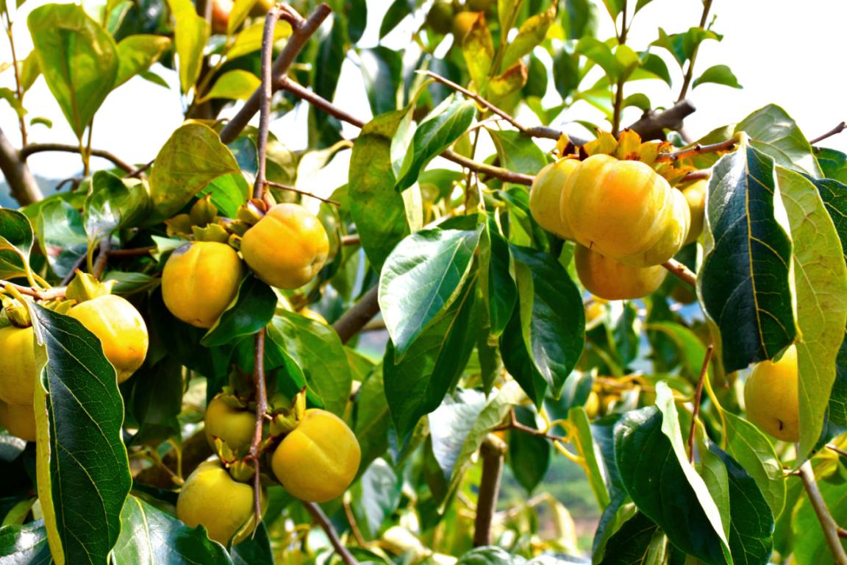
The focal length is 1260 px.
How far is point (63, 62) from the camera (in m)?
1.151
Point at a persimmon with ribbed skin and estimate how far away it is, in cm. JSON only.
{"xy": [616, 206], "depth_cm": 79.5}
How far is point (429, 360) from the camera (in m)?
0.915
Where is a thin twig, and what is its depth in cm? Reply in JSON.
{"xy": [698, 398], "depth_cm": 88.9}
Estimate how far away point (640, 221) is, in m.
0.795
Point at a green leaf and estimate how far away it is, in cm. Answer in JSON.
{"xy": [746, 261], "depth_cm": 73.8}
